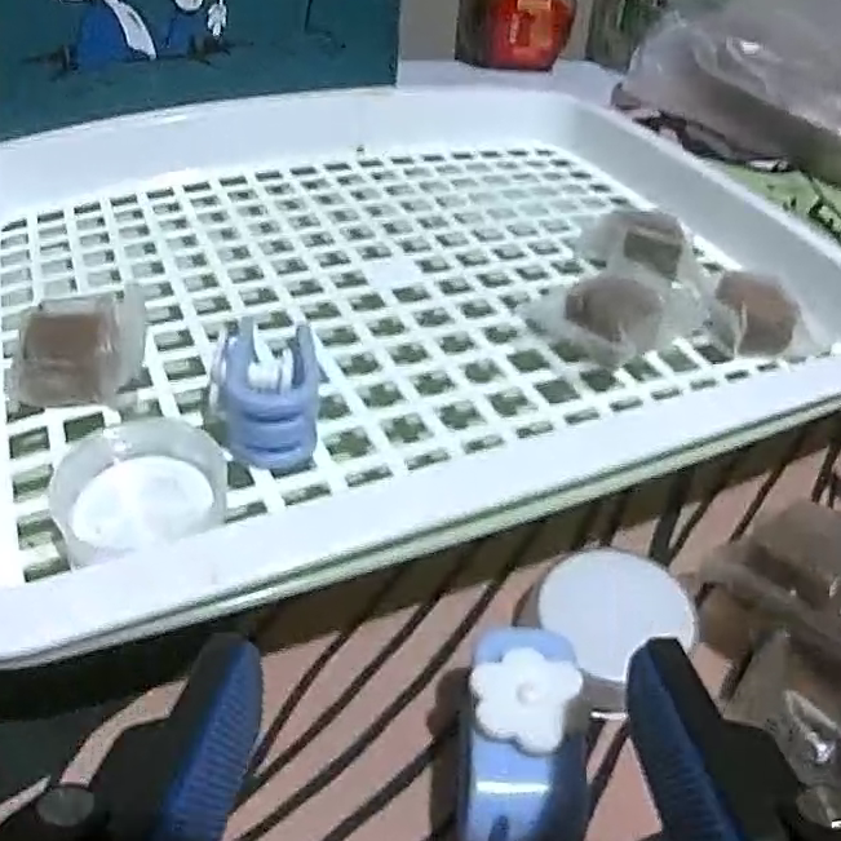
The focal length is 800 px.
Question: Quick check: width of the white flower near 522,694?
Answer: Approx. 1.8 centimeters.

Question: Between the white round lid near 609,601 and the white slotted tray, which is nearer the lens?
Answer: The white round lid.

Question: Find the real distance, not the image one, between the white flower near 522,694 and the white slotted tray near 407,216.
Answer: Approx. 21.6 centimeters.

